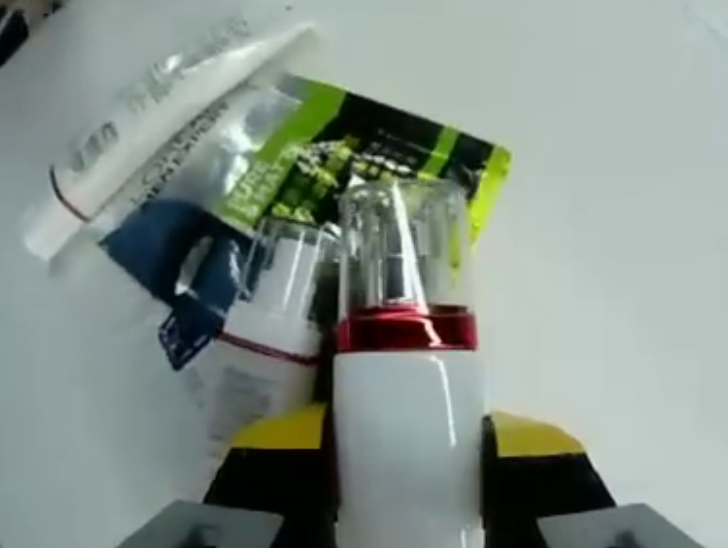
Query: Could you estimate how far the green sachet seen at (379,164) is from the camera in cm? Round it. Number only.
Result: 16
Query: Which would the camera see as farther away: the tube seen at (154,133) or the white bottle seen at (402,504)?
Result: tube
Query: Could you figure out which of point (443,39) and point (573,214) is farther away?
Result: point (443,39)
